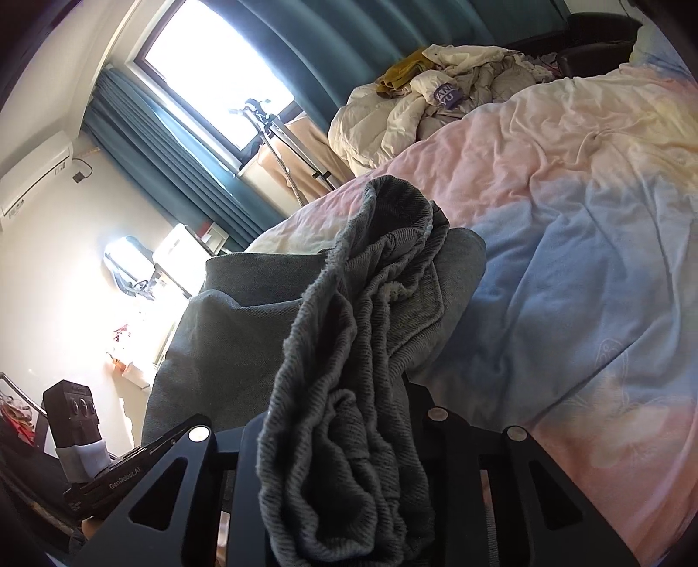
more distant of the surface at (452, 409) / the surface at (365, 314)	the surface at (452, 409)
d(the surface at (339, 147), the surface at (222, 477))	115.8 centimetres
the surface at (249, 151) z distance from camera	152.7 centimetres
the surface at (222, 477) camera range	6.2 centimetres
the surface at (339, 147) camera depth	100.6 centimetres
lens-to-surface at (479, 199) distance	28.3 centimetres
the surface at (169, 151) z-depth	127.0 centimetres
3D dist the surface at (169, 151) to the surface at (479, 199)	188.6 centimetres
